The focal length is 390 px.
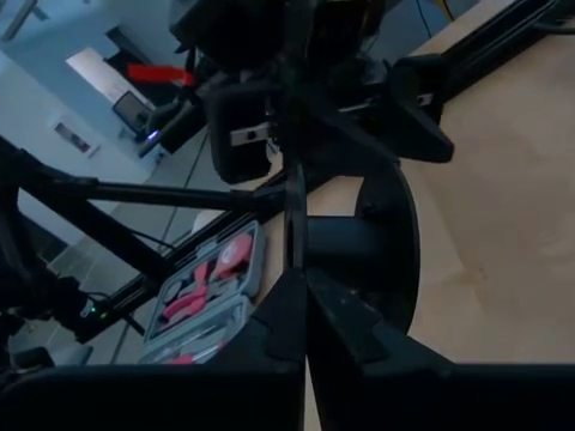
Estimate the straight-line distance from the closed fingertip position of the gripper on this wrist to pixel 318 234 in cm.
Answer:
3.2

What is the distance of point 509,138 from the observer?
0.345 metres

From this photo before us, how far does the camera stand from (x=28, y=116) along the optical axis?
4.437 metres

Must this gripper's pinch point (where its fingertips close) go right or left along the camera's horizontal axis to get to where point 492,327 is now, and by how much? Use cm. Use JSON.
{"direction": "right", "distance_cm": 12.3}

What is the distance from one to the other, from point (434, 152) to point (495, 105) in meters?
0.191

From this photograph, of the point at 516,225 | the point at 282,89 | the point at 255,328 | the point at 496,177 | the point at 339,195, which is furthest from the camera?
the point at 339,195

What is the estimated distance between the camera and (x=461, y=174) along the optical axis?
35.4cm

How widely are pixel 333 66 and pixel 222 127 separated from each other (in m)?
0.093

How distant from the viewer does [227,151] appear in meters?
0.246

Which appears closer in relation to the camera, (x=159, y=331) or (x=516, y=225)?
(x=516, y=225)

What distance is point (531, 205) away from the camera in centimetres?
28.7

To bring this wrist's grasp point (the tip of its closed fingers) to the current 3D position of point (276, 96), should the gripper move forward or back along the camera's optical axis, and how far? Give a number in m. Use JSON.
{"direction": "forward", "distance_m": 0.139}

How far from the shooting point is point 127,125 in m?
5.003

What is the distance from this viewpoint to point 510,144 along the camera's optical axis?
33.9 cm

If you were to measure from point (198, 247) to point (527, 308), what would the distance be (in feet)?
1.467

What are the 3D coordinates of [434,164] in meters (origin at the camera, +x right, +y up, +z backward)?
(0.144, 0.050, -0.389)

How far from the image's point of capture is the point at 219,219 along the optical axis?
603 millimetres

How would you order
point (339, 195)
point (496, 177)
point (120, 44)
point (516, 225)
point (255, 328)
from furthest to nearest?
point (120, 44) → point (339, 195) → point (496, 177) → point (516, 225) → point (255, 328)

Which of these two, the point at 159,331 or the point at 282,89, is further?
the point at 159,331

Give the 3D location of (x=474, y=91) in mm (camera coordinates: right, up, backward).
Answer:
(200, 132, -423)

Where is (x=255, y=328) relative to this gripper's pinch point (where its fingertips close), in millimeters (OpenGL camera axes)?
(-11, -1, 41)

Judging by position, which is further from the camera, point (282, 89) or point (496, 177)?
point (496, 177)

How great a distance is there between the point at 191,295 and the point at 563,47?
48.7cm

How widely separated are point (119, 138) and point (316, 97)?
527.8 centimetres

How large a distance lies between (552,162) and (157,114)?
863 millimetres

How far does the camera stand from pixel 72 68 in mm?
4643

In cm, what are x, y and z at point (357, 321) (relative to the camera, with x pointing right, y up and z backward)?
(1.3, -2.0, -7.3)
